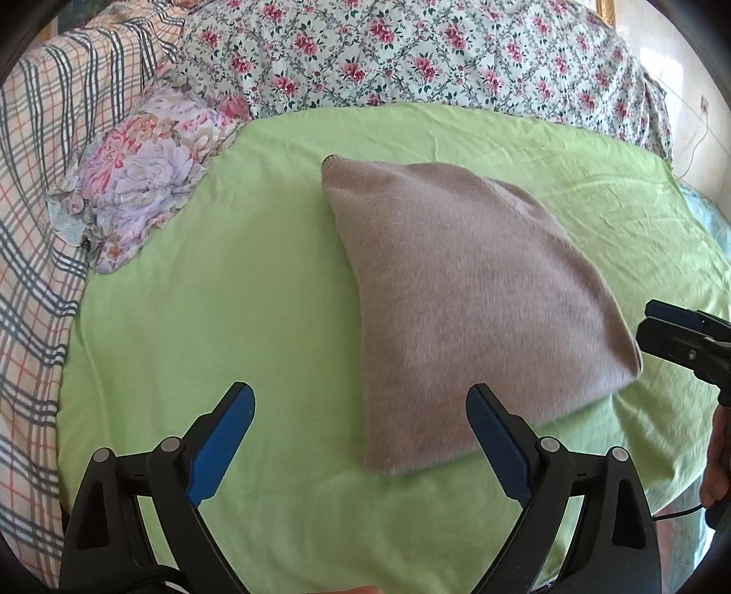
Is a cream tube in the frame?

nope

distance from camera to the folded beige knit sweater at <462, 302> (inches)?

around 6.6 inches

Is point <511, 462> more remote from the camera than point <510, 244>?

nope

